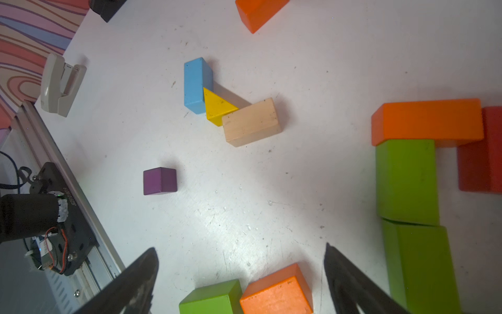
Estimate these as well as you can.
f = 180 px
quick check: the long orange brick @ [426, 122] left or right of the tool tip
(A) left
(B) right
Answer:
(B) right
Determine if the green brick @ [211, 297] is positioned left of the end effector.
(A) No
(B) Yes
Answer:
(B) Yes
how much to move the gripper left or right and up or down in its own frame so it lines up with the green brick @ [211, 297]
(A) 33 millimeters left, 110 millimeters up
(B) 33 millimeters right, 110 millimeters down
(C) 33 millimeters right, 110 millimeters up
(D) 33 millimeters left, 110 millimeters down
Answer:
(D) 33 millimeters left, 110 millimeters down
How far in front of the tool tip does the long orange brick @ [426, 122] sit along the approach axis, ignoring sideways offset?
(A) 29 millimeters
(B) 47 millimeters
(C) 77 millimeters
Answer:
(C) 77 millimeters
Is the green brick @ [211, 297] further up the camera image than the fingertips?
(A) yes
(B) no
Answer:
(B) no
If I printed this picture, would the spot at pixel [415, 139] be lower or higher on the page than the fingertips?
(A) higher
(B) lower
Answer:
(A) higher
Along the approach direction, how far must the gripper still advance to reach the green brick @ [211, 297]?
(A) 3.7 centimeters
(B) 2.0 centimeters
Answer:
(A) 3.7 centimeters
